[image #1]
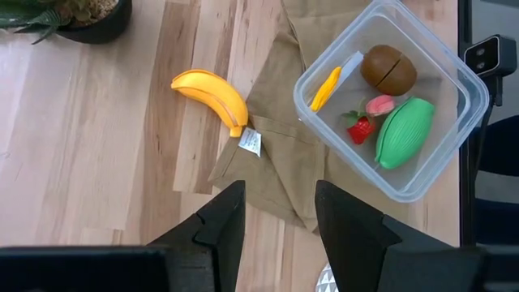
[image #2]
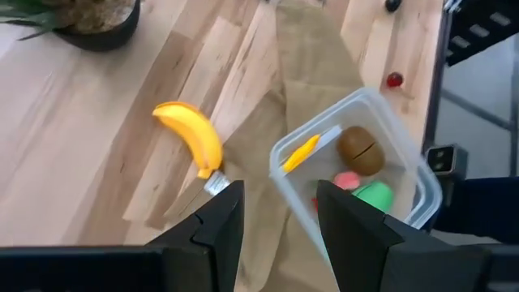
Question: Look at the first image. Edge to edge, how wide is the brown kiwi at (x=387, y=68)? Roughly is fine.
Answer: About 7 centimeters

